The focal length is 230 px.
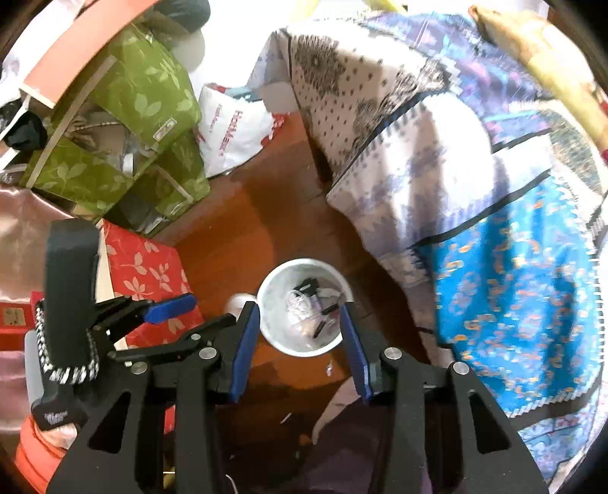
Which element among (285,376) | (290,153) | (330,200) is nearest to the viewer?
(330,200)

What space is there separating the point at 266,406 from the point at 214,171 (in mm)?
772

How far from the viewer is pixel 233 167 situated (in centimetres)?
75.7

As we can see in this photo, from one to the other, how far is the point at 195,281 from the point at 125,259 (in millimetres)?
273

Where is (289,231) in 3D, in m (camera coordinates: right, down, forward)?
(-0.020, -0.057, 0.676)

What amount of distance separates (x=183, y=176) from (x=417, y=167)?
26.86 inches

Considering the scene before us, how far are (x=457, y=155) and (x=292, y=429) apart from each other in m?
0.708

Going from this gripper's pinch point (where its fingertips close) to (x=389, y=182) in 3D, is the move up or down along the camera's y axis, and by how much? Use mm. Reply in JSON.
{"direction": "up", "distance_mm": 100}

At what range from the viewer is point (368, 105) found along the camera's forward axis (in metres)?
0.186

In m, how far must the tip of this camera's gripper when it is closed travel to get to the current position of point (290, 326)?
0.458

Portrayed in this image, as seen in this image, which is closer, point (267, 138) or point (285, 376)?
point (285, 376)

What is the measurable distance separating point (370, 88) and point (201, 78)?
837 millimetres

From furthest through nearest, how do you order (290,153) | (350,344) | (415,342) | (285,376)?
(290,153) → (285,376) → (415,342) → (350,344)

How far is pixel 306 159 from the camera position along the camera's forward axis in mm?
726

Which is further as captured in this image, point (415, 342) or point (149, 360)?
point (415, 342)

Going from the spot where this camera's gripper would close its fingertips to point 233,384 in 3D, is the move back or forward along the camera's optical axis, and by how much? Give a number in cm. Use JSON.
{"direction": "back", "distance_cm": 6.4}

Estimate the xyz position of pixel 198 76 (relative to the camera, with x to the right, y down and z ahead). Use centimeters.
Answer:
(-37.4, -67.2, 65.1)

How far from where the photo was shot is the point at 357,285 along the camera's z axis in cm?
60.0

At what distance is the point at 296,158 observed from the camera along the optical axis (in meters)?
0.735

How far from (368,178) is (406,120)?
71mm

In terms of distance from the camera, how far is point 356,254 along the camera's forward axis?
620mm

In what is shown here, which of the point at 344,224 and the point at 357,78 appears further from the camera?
the point at 344,224

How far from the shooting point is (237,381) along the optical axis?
0.068 meters

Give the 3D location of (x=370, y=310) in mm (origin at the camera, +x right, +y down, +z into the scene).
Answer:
(191, 153, 577)

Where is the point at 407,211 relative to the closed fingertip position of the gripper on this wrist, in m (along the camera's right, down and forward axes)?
(0.104, -0.075, 0.074)

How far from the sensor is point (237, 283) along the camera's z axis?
672 mm

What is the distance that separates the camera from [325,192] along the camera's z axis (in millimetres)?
683
